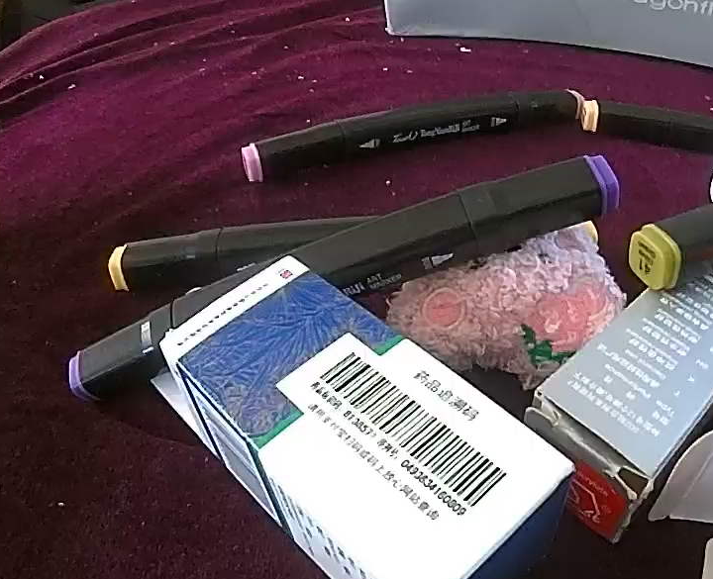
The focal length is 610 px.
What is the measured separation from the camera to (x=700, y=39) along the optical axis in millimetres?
297

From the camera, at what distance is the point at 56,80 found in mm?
366

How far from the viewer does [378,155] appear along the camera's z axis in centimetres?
23.2

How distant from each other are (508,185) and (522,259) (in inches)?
0.77

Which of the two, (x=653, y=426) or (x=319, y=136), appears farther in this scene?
(x=319, y=136)

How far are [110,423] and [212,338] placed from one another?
0.176 feet

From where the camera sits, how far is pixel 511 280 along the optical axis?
0.470 ft

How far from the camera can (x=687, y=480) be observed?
0.327 ft

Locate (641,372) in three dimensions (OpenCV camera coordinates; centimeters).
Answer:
(5.6, 1.5, 11.0)

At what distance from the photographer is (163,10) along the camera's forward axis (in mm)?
499

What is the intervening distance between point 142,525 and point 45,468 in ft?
0.119

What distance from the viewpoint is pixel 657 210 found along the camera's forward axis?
0.198 meters

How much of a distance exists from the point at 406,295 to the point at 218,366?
0.184ft

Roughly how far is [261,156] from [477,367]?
0.391 ft

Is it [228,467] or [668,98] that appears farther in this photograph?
[668,98]

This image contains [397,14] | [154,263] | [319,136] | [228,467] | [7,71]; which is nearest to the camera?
[228,467]

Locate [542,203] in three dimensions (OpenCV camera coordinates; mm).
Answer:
(45, -23, 146)

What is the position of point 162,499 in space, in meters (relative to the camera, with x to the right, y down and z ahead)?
(-0.045, 0.046, 0.129)

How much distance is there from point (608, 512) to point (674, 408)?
0.079 feet

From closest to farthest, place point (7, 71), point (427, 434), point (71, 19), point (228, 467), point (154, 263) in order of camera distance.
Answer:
point (427, 434)
point (228, 467)
point (154, 263)
point (7, 71)
point (71, 19)

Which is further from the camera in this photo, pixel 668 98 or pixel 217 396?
pixel 668 98

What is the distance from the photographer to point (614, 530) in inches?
4.07

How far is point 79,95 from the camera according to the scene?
0.344 m
